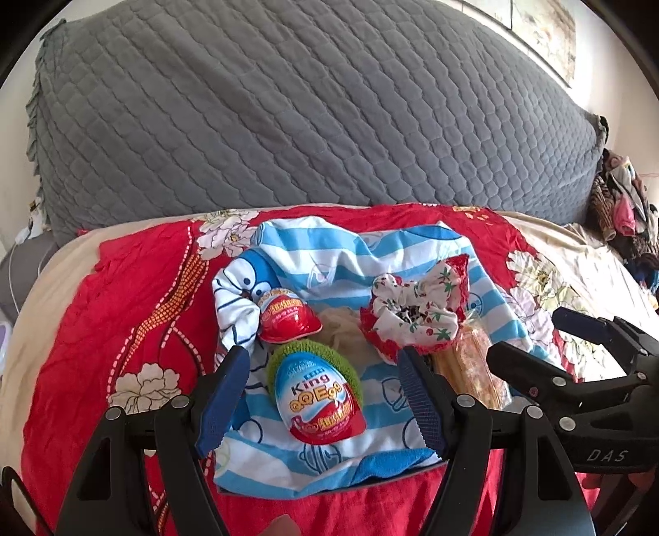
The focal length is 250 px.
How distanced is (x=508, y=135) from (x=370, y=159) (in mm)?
431

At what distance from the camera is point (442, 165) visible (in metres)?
0.50

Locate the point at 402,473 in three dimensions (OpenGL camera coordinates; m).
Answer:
(0.054, -0.134, -0.136)

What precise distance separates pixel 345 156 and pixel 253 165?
17.8 centimetres

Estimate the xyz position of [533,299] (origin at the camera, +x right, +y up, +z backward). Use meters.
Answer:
(0.317, -0.026, -0.291)

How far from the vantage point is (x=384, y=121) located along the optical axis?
0.42 metres

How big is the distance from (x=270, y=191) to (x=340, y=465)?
1.492 ft

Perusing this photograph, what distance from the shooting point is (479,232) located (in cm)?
39.6

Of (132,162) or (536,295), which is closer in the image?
(536,295)

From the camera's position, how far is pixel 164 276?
0.28 metres

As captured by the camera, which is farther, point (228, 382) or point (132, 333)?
point (132, 333)

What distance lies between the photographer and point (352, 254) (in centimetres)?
26.4

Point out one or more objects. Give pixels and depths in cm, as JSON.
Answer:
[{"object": "smaller red egg", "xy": [286, 318], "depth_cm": 20.7}, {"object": "green fuzzy scrunchie", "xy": [342, 359], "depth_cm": 19.1}, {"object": "big blue-and-red King egg", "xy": [319, 402], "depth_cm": 14.8}]

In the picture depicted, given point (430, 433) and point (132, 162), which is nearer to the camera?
point (430, 433)

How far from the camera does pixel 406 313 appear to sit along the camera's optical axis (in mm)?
241

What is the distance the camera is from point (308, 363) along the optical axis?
166mm

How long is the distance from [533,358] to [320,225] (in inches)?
8.62

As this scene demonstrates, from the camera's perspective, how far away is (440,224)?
0.865 ft
